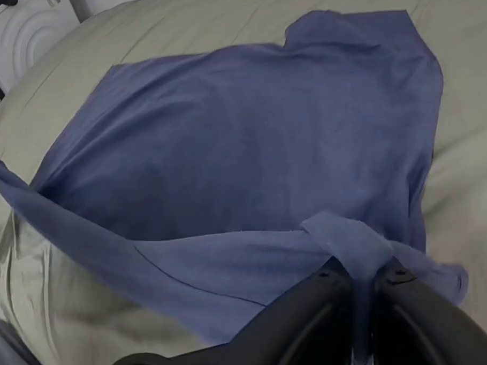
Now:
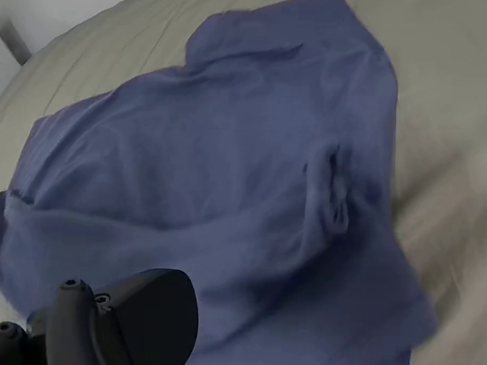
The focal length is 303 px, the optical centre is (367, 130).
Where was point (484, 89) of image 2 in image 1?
out of view
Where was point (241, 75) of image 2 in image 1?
[330, 58]
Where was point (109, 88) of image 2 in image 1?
[201, 50]
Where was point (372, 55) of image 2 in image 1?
[428, 60]
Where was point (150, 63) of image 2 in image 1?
[241, 38]
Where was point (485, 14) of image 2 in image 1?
out of view
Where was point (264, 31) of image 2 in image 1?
[353, 31]
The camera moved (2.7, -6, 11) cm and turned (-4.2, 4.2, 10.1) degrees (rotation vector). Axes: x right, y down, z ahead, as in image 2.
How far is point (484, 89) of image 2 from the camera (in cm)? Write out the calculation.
In image 1: out of view, so can't triangulate
Depth ≈ 23.8 cm
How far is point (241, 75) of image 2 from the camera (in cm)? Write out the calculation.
In image 1: (330, 58)
Lens distortion: too large to triangulate
Depth ≈ 28.4 cm
